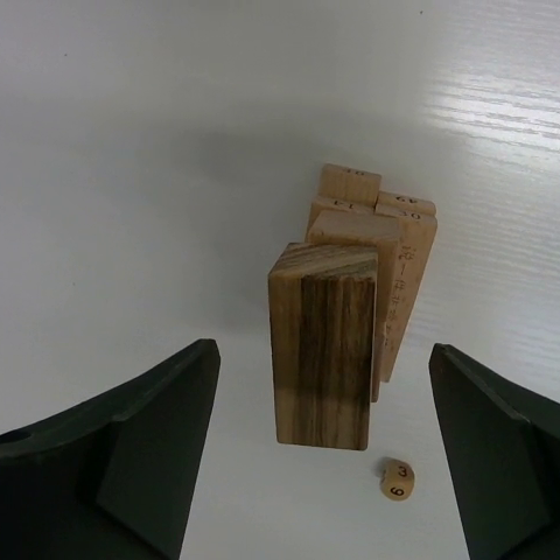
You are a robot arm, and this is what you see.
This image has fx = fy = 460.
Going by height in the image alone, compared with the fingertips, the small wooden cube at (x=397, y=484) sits lower.
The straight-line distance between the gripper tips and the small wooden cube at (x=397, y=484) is 13.5 cm.
